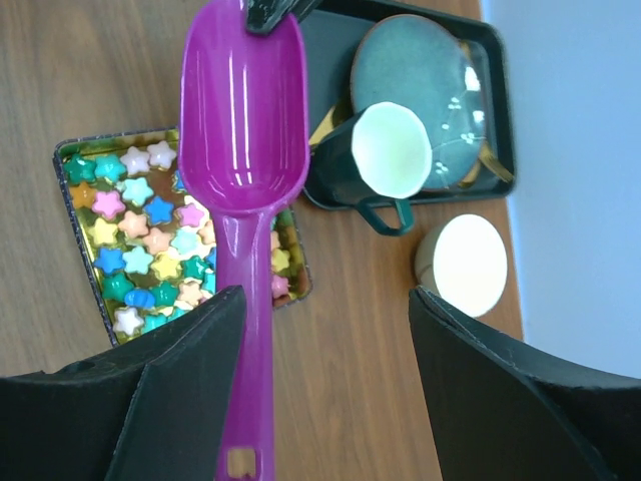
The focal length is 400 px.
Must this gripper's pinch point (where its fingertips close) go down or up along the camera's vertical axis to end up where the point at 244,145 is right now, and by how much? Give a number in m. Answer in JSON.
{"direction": "up", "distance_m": 0.067}

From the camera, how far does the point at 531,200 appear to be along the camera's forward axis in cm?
55.4

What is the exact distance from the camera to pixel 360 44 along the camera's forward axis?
429 mm

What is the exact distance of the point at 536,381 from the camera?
60 millimetres

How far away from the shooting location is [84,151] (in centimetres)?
30.9

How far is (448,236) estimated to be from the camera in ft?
1.44

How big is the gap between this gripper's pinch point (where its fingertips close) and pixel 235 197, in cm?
6.2

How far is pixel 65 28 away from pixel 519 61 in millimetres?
533

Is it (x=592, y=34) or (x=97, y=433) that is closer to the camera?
(x=97, y=433)

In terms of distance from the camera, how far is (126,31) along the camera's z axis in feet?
1.14

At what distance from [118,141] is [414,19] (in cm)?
36.4

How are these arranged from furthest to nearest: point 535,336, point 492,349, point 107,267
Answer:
point 535,336
point 107,267
point 492,349

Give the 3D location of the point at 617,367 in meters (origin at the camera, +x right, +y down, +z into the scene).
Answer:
(0.361, 0.150, 0.486)

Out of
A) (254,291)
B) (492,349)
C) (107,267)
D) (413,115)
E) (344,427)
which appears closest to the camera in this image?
(492,349)

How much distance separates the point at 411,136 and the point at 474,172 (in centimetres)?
22.7

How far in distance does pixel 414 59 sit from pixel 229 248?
42.9 centimetres

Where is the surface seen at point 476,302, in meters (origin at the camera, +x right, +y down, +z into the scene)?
(0.170, 0.064, 0.453)

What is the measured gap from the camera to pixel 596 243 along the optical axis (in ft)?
1.59

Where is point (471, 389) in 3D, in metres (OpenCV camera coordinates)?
(0.031, 0.031, 0.085)

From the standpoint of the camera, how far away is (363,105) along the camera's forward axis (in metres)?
0.44

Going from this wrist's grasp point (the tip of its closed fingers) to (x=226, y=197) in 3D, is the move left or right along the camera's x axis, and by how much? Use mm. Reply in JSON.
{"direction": "left", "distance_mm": 44}

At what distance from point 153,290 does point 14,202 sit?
12.4 centimetres

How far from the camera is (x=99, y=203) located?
1.042 feet

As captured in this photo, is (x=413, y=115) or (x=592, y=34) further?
(x=592, y=34)

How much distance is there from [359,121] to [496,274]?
26.7 centimetres

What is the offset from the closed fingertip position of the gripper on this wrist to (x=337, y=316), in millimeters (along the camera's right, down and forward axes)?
(11, 60, 292)

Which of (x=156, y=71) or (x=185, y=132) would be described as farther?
(x=156, y=71)
